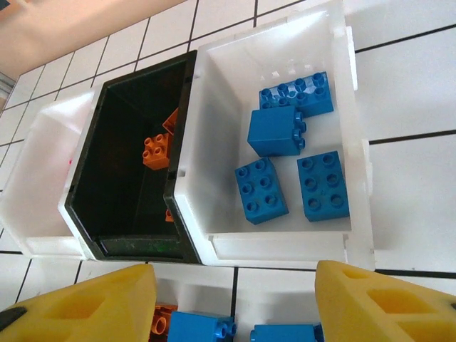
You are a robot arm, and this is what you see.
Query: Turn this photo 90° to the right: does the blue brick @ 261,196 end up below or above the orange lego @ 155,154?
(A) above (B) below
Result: (B)
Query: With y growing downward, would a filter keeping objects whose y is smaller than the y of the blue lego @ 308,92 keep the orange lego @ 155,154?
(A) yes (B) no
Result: (B)
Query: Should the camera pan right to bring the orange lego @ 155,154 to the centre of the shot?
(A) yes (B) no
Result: (B)
